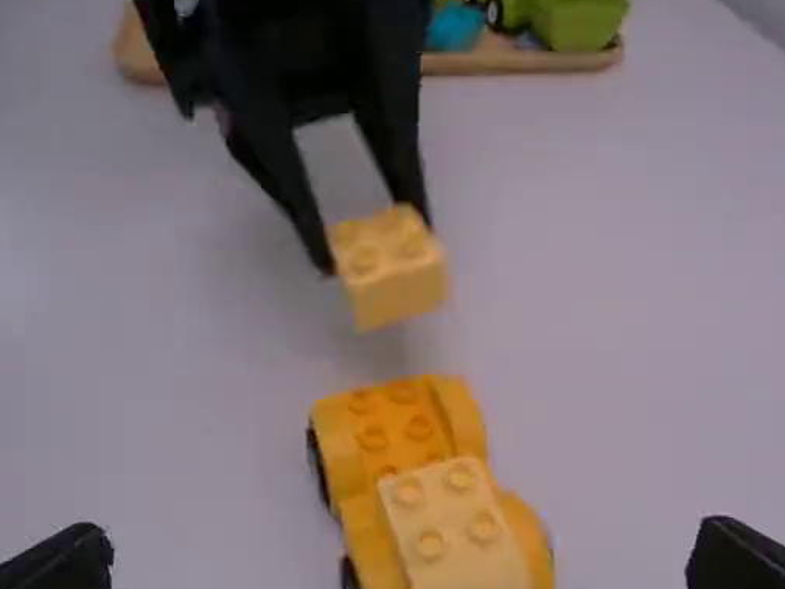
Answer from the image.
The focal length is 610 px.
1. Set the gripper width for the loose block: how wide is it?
0.034 metres
